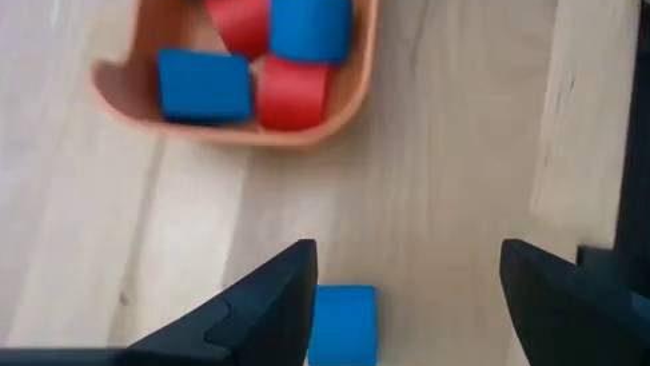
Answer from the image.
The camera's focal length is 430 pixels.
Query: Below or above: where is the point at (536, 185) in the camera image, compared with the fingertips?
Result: Above
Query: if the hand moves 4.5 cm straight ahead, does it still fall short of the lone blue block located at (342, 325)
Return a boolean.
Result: True
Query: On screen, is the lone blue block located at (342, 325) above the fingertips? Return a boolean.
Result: False
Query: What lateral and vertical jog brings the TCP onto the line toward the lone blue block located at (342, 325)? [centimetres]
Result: Left: 2.0 cm, down: 6.6 cm
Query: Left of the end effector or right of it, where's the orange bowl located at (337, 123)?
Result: Left
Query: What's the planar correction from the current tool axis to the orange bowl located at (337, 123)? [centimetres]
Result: Left: 2.1 cm, up: 2.2 cm
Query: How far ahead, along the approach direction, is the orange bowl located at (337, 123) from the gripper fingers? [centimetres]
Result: 6.5 cm
